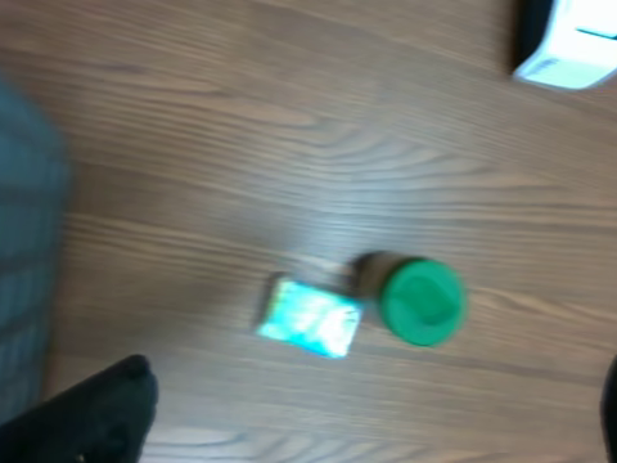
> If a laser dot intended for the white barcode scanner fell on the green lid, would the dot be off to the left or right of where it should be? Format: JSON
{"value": "left"}
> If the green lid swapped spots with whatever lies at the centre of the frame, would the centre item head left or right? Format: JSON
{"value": "right"}
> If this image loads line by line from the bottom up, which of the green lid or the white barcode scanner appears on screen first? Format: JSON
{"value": "the green lid"}
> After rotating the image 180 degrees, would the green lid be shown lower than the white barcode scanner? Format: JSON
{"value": "no"}
